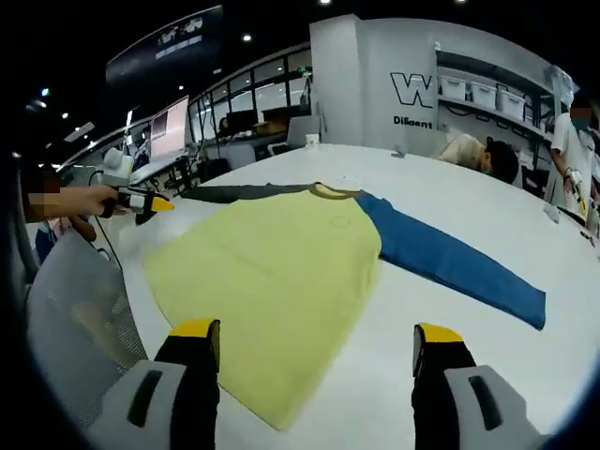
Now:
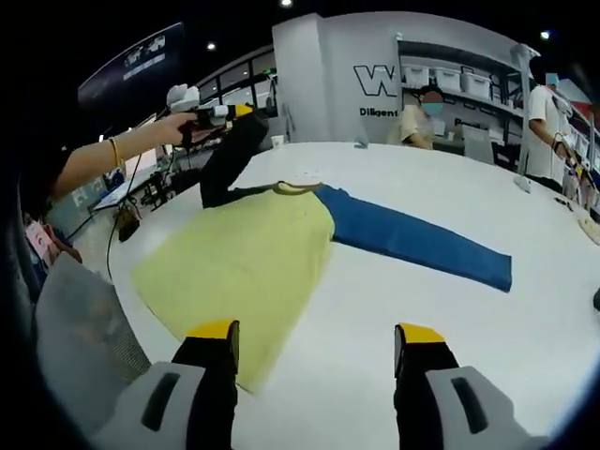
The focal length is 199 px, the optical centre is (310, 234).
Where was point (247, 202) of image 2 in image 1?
[280, 200]
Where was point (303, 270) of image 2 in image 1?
[345, 288]
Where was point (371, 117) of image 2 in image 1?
[405, 127]
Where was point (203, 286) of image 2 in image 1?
[226, 291]
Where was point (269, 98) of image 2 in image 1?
[303, 96]
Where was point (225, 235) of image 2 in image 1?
[254, 235]
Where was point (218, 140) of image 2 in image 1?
[249, 133]
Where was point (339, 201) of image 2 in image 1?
[383, 212]
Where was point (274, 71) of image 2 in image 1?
[309, 70]
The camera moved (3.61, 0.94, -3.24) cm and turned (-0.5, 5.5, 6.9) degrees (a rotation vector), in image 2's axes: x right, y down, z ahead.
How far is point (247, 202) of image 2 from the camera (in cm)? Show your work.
Match in image 1: (280, 200)
Lens distortion: small
With the camera's turn undone = (280, 200) rotated by (0.5, -5.5, -6.9) degrees = (256, 203)
Disparity in x = 256 - 247 = 9 px, too small to triangulate
Estimated depth ≈ 47.2 cm
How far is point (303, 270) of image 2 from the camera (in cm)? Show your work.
Match in image 1: (345, 288)
Lens distortion: small
With the camera's turn undone = (345, 288) rotated by (0.5, -5.5, -6.9) degrees = (332, 282)
Disparity in x = 332 - 303 = 29 px
Pixels from centre = 332 - 310 = 22 px
Depth = (focal length × move right - pixels from centre × move ahead) / disparity = (199 × 3.61 - 22 × (-3.24)) / 29 = (718.39 - (-71.28)) / 29 = 789.67 / 29 = 27.2 cm
